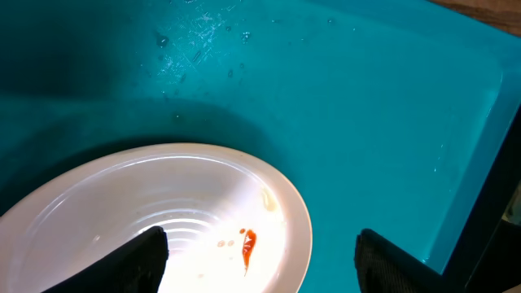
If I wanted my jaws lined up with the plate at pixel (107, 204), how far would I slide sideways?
7.9 centimeters left.
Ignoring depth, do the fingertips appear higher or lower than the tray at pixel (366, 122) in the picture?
Lower.
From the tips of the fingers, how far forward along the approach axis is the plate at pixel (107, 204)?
3.7 centimeters.
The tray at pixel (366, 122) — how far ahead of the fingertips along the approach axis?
11.7 centimeters.
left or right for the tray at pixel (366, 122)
Right.
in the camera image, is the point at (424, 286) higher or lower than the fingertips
Lower.
